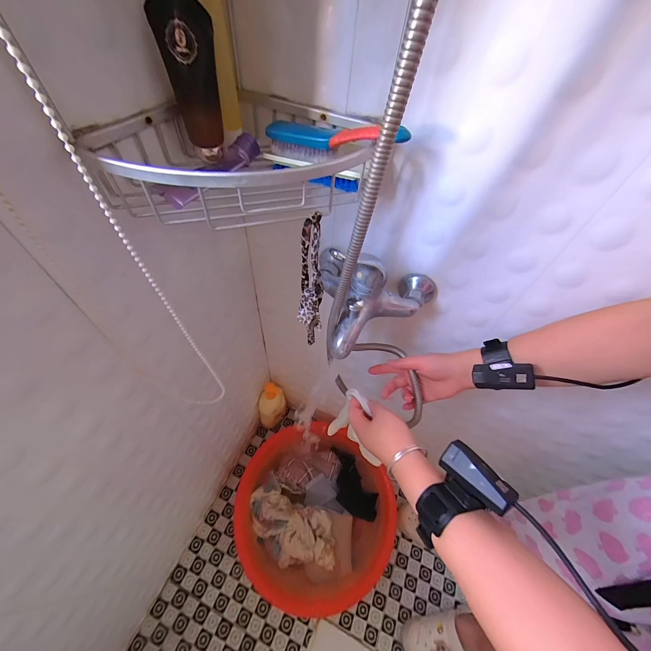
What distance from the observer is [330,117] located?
326 millimetres

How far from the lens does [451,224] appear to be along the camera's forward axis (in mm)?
364

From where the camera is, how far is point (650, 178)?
26.0 cm

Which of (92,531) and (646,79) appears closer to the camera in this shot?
(646,79)

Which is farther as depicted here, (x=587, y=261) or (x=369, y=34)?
(x=587, y=261)

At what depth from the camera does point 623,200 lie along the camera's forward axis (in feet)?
0.91

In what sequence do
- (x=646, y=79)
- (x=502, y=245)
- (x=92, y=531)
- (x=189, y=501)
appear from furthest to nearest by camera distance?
1. (x=189, y=501)
2. (x=92, y=531)
3. (x=502, y=245)
4. (x=646, y=79)

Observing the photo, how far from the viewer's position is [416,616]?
0.73 metres

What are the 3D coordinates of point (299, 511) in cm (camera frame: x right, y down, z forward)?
(-7.4, 53.3, 79.4)

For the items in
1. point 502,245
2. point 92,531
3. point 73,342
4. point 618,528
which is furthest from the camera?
point 92,531

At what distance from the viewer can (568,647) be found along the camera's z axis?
0.601 feet

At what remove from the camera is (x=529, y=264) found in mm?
356

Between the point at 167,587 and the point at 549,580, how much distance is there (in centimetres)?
93.7

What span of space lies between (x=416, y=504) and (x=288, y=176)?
348 millimetres

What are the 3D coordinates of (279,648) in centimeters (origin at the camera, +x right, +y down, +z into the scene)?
(-11.3, 79.2, 68.0)

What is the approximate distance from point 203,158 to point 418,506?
46.0 centimetres

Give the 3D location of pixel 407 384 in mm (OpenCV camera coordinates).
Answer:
(142, 101, 478)

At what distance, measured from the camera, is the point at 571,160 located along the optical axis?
273 millimetres

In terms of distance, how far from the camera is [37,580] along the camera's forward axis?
374 mm

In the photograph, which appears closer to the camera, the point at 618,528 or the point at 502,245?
the point at 502,245

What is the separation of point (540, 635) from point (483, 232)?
0.37 m

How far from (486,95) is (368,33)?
0.417ft

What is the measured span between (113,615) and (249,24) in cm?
103.7
